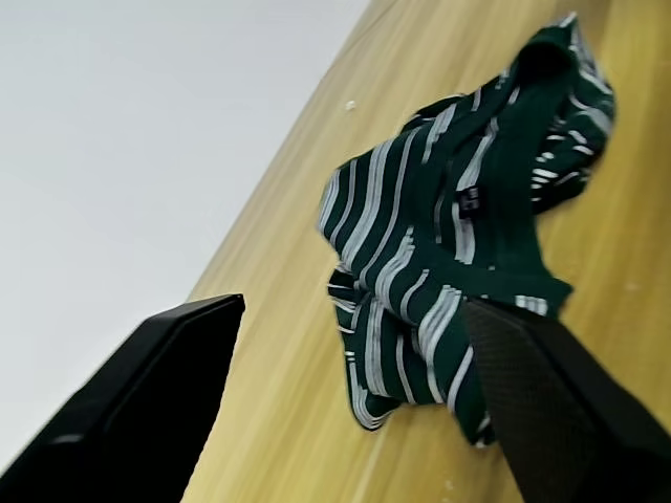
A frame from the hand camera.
### How much farther than the spot at pixel 493,477 is the spot at pixel 406,359 from the camera in cm? Round it.
About 3 centimeters

### How far is the spot at pixel 460,182 from me, looking through this camera in cm? Round it.
About 18 centimeters

### what depth is the spot at pixel 353,359 at
In cm, please. Round it.
About 19 centimeters

### What is the true 3D distance from the spot at pixel 480,168 to the spot at pixel 369,343 in cm? Round it.
About 11 centimeters

### Roughly how far is the spot at pixel 394,458 from the spot at pixel 406,359 in the actual scene in cm? Round it.
About 5 centimeters

### For the log: distance between the spot at pixel 493,477 and the spot at pixel 353,359 in cm? Round it.
About 9 centimeters

